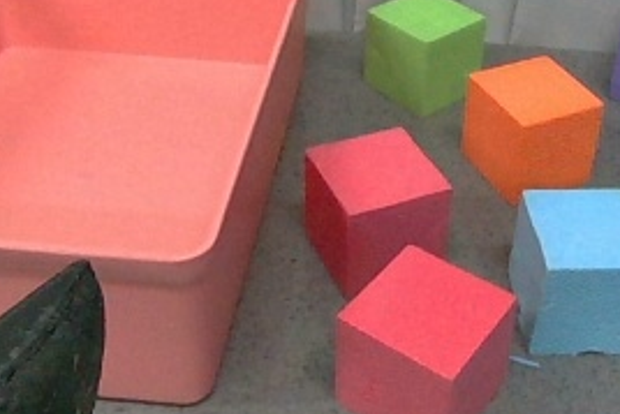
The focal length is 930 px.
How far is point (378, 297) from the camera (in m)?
0.411
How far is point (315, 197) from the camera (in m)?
0.493
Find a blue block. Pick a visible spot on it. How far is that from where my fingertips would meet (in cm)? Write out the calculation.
Where the fingertips would meet: at (489, 296), depth ≈ 10.2 cm
Blue block: at (586, 260), depth ≈ 43.6 cm
Forward = object depth − fingertip depth = 43.6 − 10.2 = 33.4 cm
Right of the fingertips ≈ 7.9 cm
Down from the fingertips ≈ 4.3 cm
Straight-line distance = √(forward² + right² + down²) = √(33.4² + 7.9² + 4.3²) = 34.6 cm
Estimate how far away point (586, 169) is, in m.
0.579
